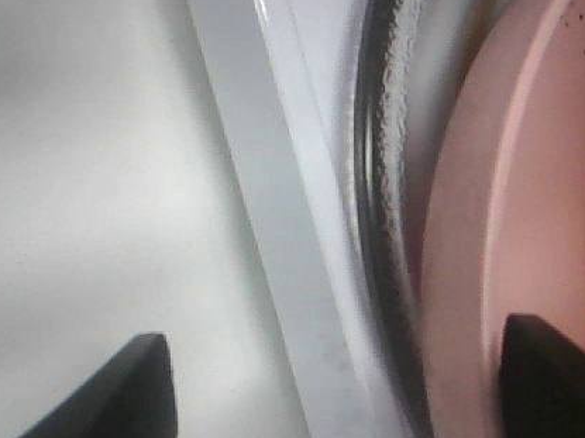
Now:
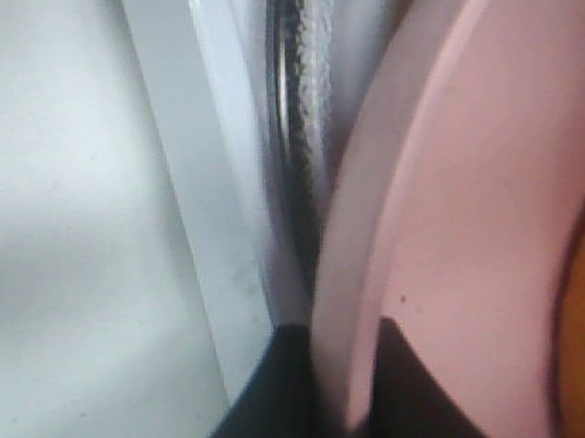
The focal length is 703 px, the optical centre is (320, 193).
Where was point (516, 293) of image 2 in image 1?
hidden
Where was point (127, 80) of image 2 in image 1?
[220, 178]
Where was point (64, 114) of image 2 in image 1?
[171, 212]
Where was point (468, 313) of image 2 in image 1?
hidden
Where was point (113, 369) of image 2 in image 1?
[215, 432]
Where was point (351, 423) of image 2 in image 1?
moved
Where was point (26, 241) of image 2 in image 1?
[143, 324]
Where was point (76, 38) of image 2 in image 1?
[179, 147]
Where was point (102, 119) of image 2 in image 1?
[201, 213]
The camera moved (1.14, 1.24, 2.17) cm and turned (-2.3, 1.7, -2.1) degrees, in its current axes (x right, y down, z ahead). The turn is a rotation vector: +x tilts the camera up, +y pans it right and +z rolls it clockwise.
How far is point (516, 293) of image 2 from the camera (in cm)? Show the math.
Match in image 1: hidden, so can't triangulate
Depth ≈ 16.0 cm
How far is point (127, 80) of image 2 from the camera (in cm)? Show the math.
Match in image 1: (220, 178)
Lens distortion: small
With the camera's turn undone = (220, 178) rotated by (2.3, -1.7, 2.1) degrees = (200, 146)
Shift in x = 200 − 127 = 73 px
Pixels from centre = 200 − 320 = -120 px
Depth = (focal length × move right − pixels from centre × move ahead) ÷ shift = (703 × 1.14 − (-120) × 2.17) ÷ 73 = (801.42 − (-260.4)) ÷ 73 = 1061.82 ÷ 73 = 14.5 cm
